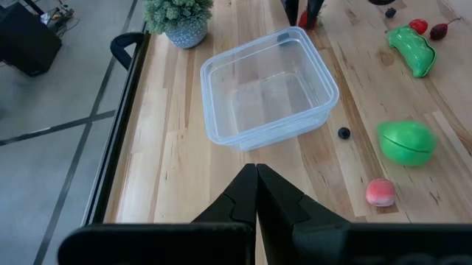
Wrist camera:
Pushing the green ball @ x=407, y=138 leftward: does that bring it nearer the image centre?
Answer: yes
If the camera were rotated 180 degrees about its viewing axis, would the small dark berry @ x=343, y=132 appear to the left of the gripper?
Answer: yes
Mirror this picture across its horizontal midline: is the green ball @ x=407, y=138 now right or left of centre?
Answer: right
